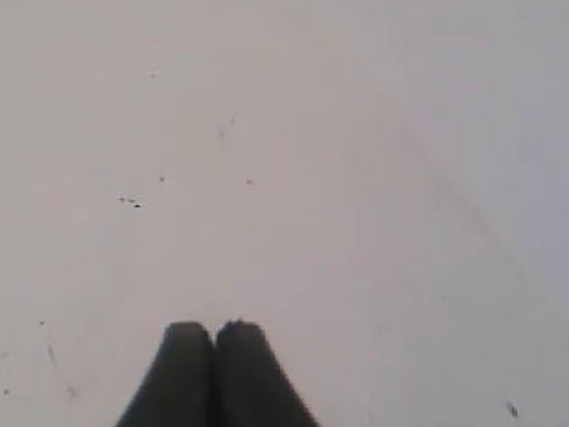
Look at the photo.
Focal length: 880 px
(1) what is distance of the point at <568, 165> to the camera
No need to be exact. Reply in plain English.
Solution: The distance from the camera to the point at <568, 165> is 13 in.
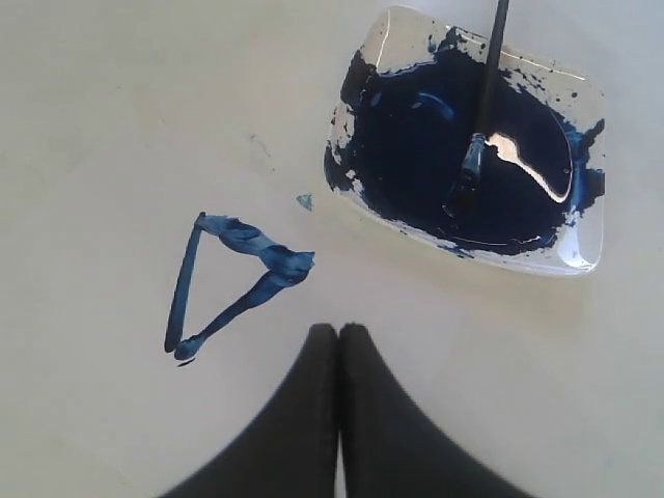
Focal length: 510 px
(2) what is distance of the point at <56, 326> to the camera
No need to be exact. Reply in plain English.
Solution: The distance from the camera to the point at <56, 326> is 13 in.
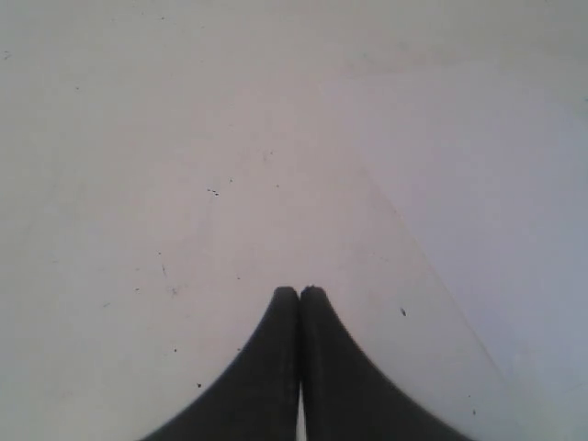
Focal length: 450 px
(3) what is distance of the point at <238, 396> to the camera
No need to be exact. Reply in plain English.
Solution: The distance from the camera to the point at <238, 396> is 3 in.
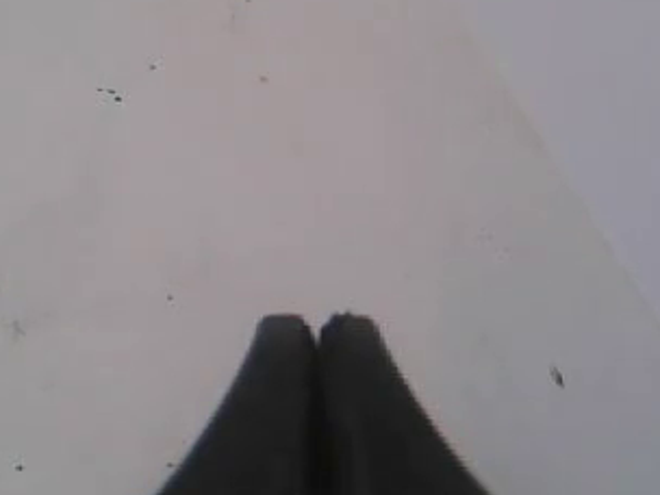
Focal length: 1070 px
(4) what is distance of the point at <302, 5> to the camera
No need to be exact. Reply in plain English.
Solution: The distance from the camera to the point at <302, 5> is 13 in.
